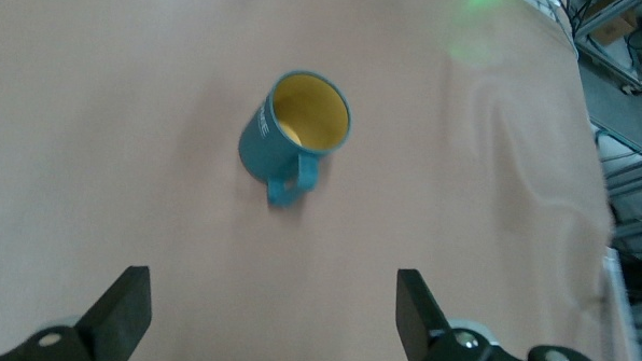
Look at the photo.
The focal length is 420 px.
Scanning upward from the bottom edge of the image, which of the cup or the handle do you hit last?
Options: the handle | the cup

the cup

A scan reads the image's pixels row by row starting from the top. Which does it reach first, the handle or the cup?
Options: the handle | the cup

the cup

